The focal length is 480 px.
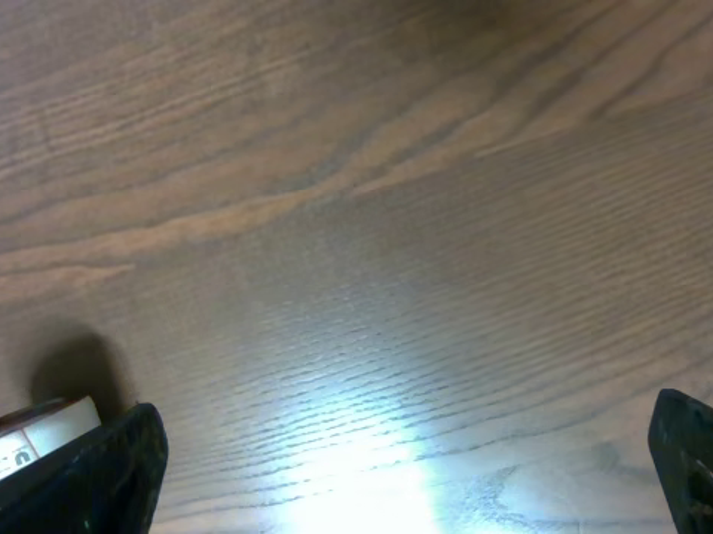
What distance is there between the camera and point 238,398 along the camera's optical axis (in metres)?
0.301

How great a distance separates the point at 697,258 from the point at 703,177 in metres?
0.045

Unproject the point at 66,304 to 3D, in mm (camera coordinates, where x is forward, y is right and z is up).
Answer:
(315, -180, -24)

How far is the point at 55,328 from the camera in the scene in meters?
0.317

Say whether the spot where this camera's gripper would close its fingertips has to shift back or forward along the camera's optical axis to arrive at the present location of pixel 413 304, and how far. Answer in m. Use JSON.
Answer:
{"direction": "forward", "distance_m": 0.185}

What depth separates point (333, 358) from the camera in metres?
0.290

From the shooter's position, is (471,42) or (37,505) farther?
(471,42)

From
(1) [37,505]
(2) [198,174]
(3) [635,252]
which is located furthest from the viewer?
(2) [198,174]

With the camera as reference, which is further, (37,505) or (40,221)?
(40,221)

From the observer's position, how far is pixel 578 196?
260 millimetres

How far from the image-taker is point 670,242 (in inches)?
10.00

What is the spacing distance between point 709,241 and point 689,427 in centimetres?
22.6

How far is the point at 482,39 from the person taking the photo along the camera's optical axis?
0.861ft

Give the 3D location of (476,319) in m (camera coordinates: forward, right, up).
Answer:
(0.275, 0.070, -0.030)

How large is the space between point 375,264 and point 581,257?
0.386ft

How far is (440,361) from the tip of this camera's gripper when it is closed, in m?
0.191

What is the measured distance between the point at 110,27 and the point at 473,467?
1.113 ft

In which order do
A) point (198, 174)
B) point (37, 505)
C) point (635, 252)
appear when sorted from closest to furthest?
point (37, 505) → point (635, 252) → point (198, 174)

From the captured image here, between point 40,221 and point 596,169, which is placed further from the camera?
point 40,221

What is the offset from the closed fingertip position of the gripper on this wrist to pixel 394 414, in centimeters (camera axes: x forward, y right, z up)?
(19.2, 1.5, -5.3)

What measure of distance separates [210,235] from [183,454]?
0.455ft

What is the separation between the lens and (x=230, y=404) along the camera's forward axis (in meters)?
0.302

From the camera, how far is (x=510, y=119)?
26.3 cm

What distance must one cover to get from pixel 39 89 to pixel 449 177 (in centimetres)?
25.4

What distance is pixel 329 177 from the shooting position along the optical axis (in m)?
0.282

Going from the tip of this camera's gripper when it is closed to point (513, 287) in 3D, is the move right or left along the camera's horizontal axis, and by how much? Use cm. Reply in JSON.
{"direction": "right", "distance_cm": 8.2}

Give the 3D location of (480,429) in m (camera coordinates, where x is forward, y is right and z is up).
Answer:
(0.279, 0.073, -0.096)
